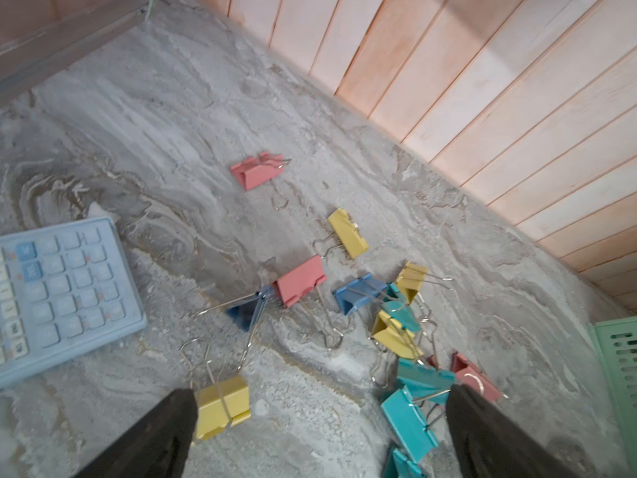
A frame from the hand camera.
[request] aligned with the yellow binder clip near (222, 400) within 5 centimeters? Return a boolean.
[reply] False
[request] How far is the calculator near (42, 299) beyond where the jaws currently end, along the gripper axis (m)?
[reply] 0.062 meters.
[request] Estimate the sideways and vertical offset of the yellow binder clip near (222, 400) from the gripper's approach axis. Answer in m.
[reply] 0.063 meters left, 0.073 meters down.
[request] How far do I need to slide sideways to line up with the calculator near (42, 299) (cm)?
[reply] 16.1 centimeters left.
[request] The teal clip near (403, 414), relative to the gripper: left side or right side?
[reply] Right.
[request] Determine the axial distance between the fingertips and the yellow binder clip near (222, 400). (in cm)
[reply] 4.8 centimeters.
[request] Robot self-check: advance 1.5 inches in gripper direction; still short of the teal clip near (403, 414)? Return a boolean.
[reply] True
